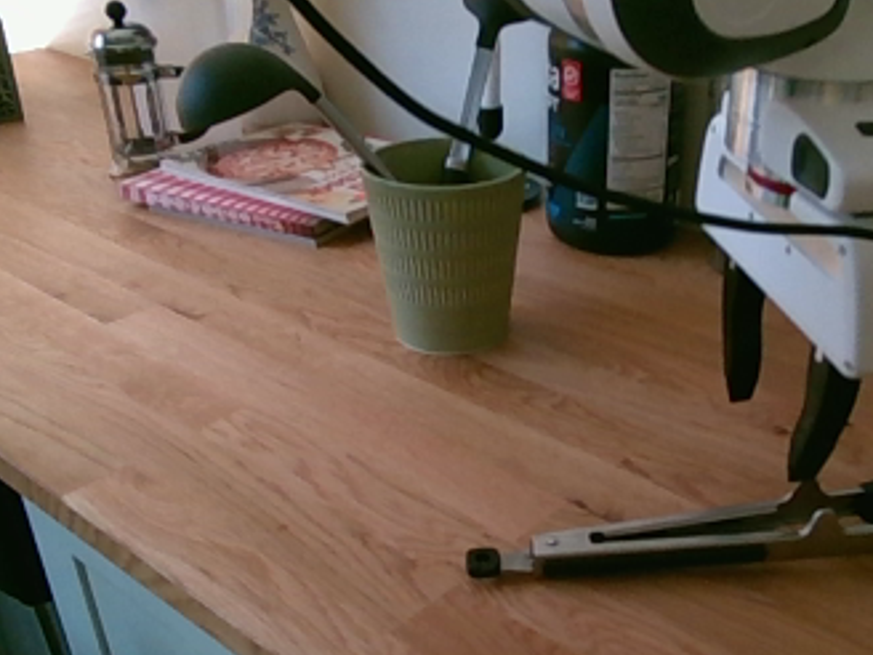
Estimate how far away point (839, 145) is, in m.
0.456
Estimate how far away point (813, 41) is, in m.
0.458
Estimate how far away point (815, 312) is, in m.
0.509
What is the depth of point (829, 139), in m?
0.458
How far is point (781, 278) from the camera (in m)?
0.541
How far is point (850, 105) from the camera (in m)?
0.473
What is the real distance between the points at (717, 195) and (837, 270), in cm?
14.2
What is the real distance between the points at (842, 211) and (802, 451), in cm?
15.2
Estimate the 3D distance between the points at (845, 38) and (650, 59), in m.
0.097
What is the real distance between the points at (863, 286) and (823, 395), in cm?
9.1
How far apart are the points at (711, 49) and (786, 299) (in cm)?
15.9
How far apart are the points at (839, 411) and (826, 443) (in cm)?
2.3
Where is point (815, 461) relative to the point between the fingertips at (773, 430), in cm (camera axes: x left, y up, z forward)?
-1.4, -1.7, -4.4
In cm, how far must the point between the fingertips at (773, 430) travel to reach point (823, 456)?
5.1
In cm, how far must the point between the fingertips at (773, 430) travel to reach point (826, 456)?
5.1
